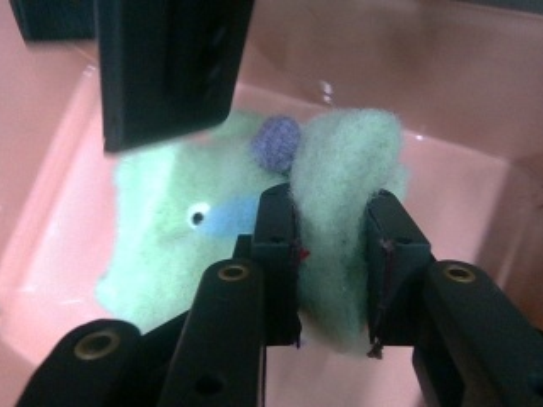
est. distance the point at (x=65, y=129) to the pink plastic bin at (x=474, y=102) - 8.3 inches
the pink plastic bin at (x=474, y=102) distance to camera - 4.4 inches
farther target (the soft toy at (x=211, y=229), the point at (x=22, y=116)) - The point at (x=22, y=116)
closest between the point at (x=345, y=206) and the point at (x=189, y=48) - The point at (x=189, y=48)
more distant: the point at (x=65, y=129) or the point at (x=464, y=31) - The point at (x=65, y=129)
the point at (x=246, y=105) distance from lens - 7.0 inches
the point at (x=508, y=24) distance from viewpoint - 3.2 inches
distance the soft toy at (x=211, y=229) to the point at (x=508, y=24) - 3.5 inches
